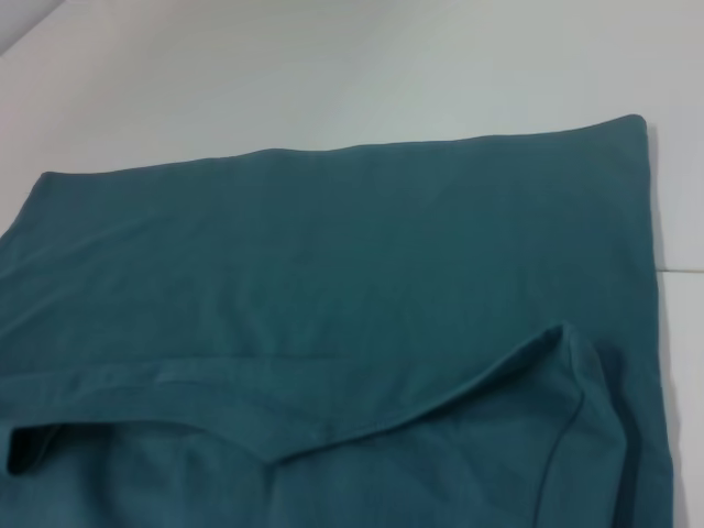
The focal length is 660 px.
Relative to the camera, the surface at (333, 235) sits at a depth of 45.3 centimetres.
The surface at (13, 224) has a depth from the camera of 57.1 centimetres.
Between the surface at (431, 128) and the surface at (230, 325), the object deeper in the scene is the surface at (431, 128).
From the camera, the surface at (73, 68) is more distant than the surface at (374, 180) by 29.0 centimetres.
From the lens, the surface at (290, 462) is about 34.1 centimetres away.
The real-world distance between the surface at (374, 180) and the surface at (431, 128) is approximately 6.7 centimetres.
